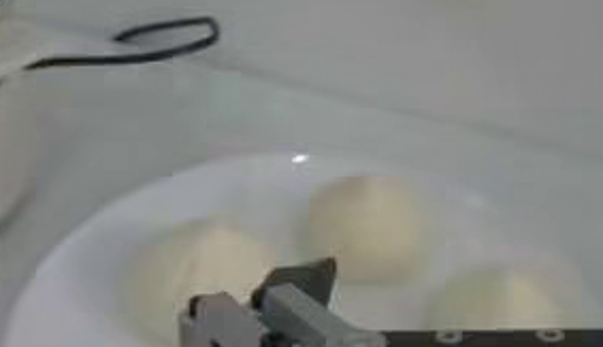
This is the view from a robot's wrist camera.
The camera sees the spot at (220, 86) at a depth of 27.1 inches.
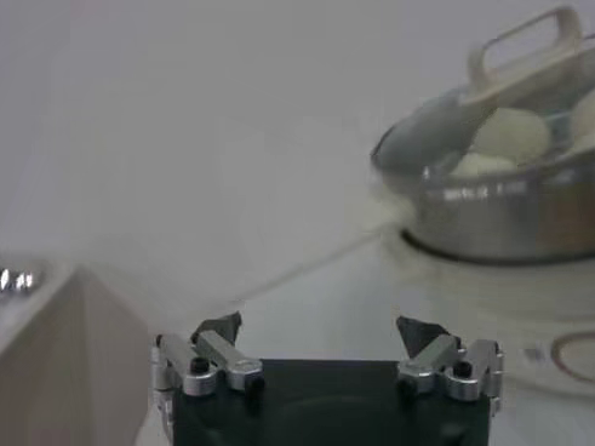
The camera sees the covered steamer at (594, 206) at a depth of 8.9 inches.
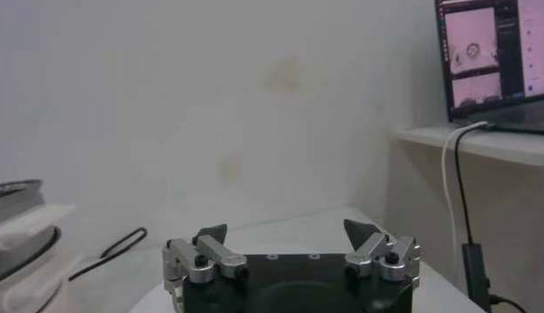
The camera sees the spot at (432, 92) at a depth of 27.8 inches.
